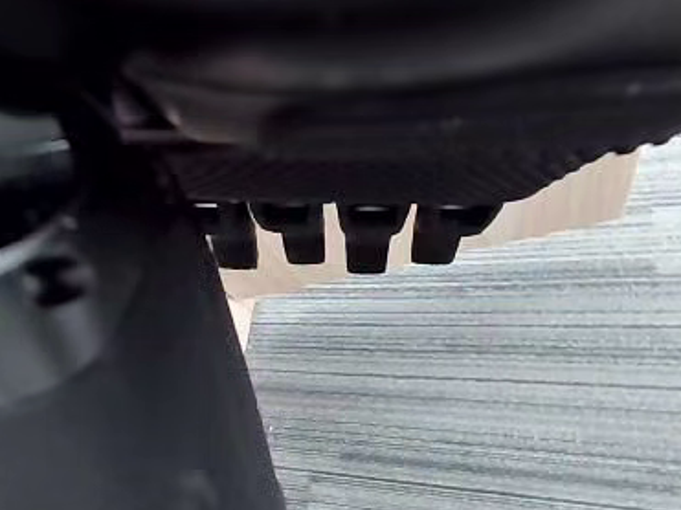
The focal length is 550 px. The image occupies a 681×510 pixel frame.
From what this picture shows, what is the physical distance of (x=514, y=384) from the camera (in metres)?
0.599

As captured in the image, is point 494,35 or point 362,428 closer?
point 494,35

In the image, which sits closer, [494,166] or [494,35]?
[494,35]

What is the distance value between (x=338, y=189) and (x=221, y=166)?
0.64 inches

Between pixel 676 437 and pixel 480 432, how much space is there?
186 millimetres

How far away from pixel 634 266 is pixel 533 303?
0.364 feet

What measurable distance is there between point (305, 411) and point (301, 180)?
24.53 inches

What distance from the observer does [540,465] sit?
0.555 m

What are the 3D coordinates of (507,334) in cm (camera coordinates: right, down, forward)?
(18.9, 9.1, 62.5)

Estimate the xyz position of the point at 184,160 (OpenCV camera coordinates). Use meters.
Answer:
(-0.017, -0.010, 0.061)

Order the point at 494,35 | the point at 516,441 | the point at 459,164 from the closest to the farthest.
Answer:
1. the point at 494,35
2. the point at 459,164
3. the point at 516,441

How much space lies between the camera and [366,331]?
2.229 ft

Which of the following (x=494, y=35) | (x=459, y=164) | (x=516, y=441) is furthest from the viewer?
(x=516, y=441)

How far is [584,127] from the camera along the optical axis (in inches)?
2.17

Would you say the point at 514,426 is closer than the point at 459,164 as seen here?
No

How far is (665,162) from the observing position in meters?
0.657

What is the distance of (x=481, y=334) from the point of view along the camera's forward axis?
634 millimetres

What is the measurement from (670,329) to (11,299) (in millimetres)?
652

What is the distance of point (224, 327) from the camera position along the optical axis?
64 millimetres

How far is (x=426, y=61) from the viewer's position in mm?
47

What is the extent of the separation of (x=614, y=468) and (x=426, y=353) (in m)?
0.225

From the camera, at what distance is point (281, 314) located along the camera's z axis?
727 millimetres

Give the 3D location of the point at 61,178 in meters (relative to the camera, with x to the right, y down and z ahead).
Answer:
(-0.024, -0.006, 0.048)
